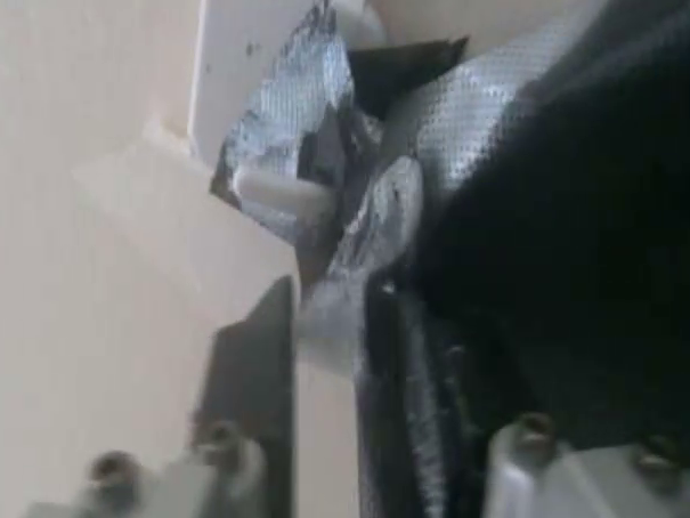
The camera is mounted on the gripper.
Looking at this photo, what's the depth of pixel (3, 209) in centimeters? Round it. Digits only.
21
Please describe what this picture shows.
A close, slightly blurry view shows a gripper near crumpled silver and black material at a white plastic piece, set against a pale surface.
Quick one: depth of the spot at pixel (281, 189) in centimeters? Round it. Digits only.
12
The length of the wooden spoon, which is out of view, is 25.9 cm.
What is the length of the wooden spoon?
The wooden spoon is 25.9 cm long.
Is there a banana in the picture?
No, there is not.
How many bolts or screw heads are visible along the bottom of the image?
Four
